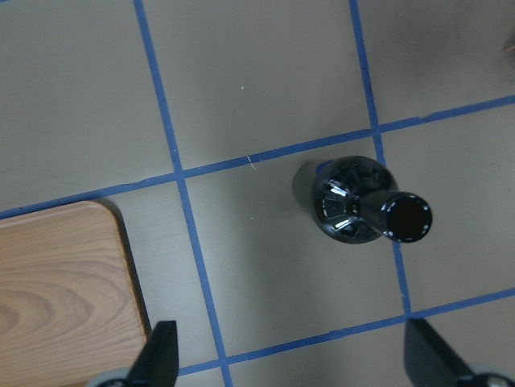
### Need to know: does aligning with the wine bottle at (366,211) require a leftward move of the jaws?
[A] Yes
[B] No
B

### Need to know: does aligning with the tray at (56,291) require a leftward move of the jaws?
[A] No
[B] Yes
B

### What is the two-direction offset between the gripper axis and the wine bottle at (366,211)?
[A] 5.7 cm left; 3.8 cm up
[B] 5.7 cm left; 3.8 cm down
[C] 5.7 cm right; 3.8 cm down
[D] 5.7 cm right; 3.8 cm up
D

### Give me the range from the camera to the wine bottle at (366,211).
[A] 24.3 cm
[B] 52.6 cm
A

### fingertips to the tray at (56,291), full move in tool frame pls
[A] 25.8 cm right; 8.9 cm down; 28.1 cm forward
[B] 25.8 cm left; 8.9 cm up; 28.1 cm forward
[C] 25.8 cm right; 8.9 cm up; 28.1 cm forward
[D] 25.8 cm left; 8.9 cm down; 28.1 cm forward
D

